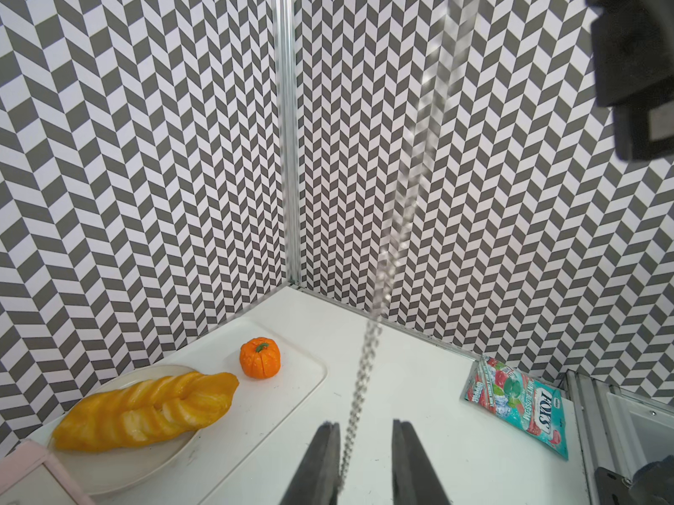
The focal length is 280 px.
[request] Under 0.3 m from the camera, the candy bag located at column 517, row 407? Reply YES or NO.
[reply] NO.
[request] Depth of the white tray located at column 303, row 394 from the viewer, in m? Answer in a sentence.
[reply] The distance from the camera to the white tray located at column 303, row 394 is 0.489 m.
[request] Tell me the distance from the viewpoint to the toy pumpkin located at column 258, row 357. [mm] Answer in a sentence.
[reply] The toy pumpkin located at column 258, row 357 has a depth from the camera of 495 mm.
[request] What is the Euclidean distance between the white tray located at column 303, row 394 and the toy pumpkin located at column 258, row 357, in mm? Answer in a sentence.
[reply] The straight-line distance between the white tray located at column 303, row 394 and the toy pumpkin located at column 258, row 357 is 99 mm.
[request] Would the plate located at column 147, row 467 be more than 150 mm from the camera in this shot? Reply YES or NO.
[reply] YES.
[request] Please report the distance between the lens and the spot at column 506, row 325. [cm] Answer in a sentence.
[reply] In camera coordinates, the spot at column 506, row 325 has a depth of 57.4 cm.
